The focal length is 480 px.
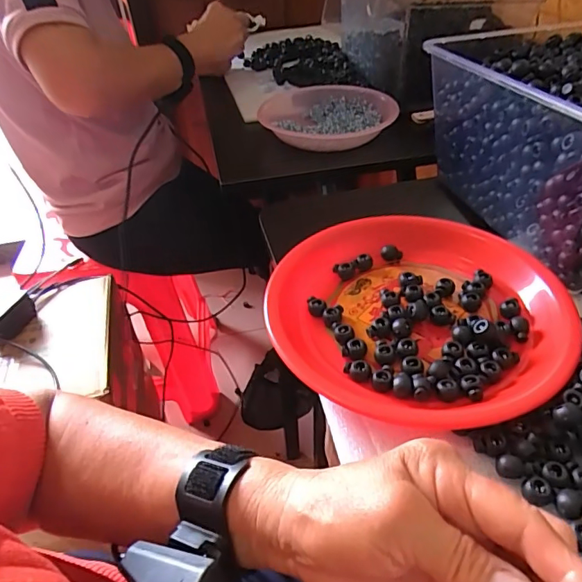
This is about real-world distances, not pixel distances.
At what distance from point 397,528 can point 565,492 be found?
12.9 centimetres

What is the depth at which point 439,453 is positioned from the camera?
0.224 m

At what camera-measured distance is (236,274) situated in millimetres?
1568

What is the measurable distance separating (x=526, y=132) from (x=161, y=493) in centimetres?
38.7

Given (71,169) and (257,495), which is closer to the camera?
(257,495)

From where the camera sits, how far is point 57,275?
0.925 m

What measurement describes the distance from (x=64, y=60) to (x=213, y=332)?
0.934m

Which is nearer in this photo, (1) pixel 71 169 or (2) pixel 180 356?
(1) pixel 71 169

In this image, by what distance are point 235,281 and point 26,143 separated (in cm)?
87.5

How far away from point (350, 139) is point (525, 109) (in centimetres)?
25.1

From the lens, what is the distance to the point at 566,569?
184 mm

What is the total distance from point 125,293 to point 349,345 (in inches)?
28.15

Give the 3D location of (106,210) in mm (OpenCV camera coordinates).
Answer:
(-321, -139, 838)

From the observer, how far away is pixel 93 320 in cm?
88.7

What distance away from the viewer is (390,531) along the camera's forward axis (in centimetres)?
20.2

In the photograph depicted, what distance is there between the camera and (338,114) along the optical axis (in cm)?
73.2

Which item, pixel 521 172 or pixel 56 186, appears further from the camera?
pixel 56 186

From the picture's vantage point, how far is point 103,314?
892mm

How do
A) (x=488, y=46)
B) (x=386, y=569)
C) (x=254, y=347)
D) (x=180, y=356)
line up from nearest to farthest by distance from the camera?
(x=386, y=569) → (x=488, y=46) → (x=180, y=356) → (x=254, y=347)

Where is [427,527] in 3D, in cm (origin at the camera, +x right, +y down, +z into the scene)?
(5.7, 9.9, 20.0)

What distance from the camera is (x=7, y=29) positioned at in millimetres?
596

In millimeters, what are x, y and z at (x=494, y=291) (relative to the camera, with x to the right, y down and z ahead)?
(174, 0, 414)

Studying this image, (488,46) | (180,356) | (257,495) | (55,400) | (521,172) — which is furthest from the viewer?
(180,356)
